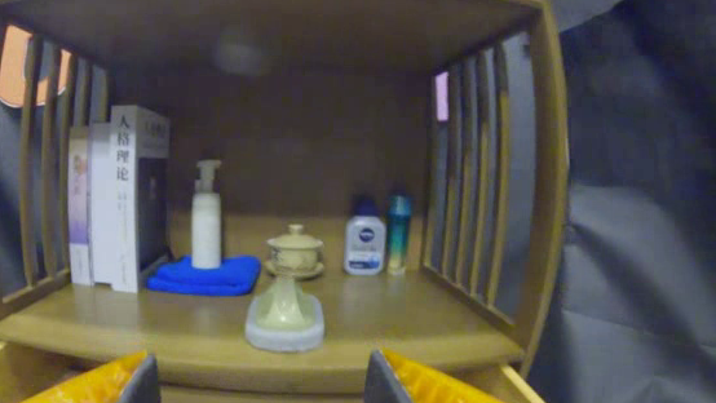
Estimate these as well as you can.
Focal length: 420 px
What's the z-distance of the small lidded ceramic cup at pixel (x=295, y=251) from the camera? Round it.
59 cm
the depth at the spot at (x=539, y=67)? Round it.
35 cm
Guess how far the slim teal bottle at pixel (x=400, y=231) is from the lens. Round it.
68 cm
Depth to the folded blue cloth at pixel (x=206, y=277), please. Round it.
52 cm
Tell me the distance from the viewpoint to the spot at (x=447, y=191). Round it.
60 cm
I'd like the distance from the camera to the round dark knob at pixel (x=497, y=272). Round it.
There isn't a round dark knob in this view.
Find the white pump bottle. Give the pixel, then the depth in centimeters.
(x=206, y=216), 60 cm
